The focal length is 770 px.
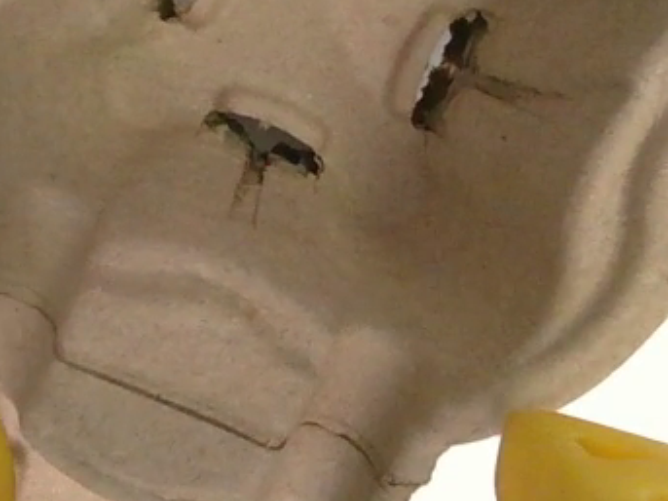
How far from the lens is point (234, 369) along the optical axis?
0.10 meters

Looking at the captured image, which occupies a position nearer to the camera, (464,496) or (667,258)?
(667,258)

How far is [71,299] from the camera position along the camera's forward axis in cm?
9.8

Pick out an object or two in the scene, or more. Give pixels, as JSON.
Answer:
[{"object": "moulded pulp cup carrier", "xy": [298, 88]}]

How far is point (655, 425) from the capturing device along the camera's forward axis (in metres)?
0.18

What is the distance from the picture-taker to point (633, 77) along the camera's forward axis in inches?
3.85

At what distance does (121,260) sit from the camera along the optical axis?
0.10m

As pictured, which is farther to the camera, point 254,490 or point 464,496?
point 464,496

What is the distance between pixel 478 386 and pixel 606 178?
0.104 ft

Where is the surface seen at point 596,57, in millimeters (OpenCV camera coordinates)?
(34, -26, 103)

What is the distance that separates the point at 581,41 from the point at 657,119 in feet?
0.05

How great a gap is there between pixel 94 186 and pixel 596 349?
0.07 meters

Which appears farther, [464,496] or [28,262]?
[464,496]

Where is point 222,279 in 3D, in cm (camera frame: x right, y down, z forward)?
(-1.5, 0.4, 10.1)

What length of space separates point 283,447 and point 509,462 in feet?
0.10

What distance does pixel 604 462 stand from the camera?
0.08 metres

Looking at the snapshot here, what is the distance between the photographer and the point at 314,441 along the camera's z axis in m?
0.11

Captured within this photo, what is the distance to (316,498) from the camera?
0.11 m
